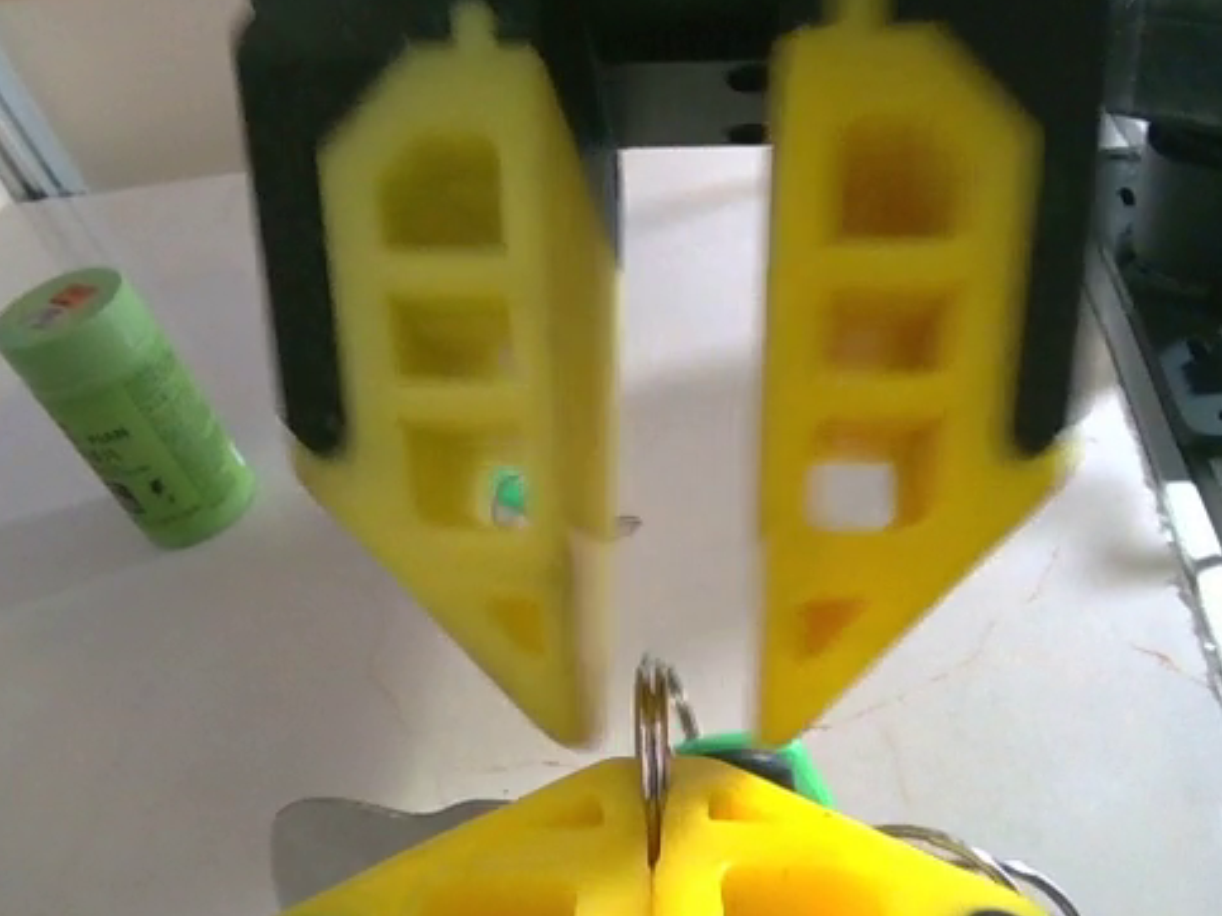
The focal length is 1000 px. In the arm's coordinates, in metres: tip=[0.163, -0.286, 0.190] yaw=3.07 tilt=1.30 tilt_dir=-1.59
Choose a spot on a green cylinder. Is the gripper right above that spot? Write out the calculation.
Green cylinder: at (122, 408)
Where the gripper would land: below the picture
Gap right in the picture ≈ -0.218 m
Gap up in the picture ≈ 0.234 m
Picture right, in the arm's axes = (cos(yaw), sin(yaw)) = (cos(3.07), sin(3.07)) = (-0.997, 0.072)
Picture up, in the arm's axes = (-sin(yaw), cos(yaw)) = (-0.072, -0.997)
Move = gap right × picture right + gap up × picture up = -0.218 × (-0.997, 0.072) + 0.234 × (-0.072, -0.997) = (0.200, -0.249) m
Target = tip + move = (0.163, -0.286) + (0.200, -0.249) = (0.363, -0.535) m
Length of the move = √(0.200² + (-0.249)²) = 0.319 m
Lined up (within 0.02 m)? 0.319 ≥ 0.02, so no
